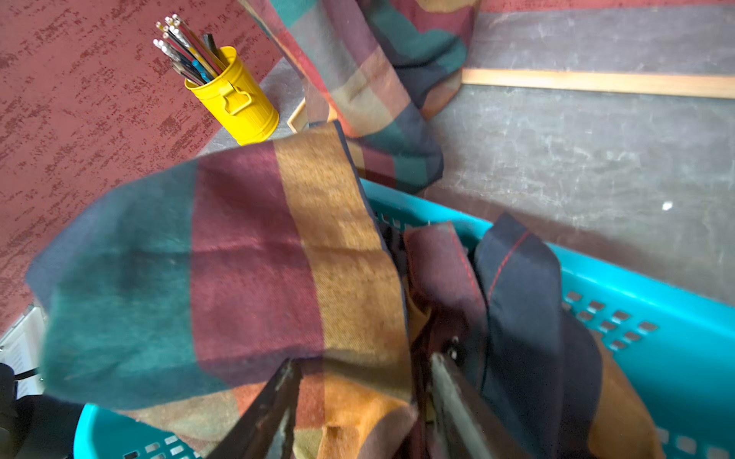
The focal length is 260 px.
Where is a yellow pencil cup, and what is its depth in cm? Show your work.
Position in the image: (231, 96)
Endpoints: (216, 118), (256, 82)
Size in the image = √((256 - 216)² + (118 - 82)²) = 54 px
Physical size ≈ 8.4 cm
Distance from the camera = focal length · physical size / size in the image = 260 · 8.4 / 54 = 40.4 cm
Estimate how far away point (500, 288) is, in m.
0.123
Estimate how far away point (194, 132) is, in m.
0.570
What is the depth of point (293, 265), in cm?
9.9
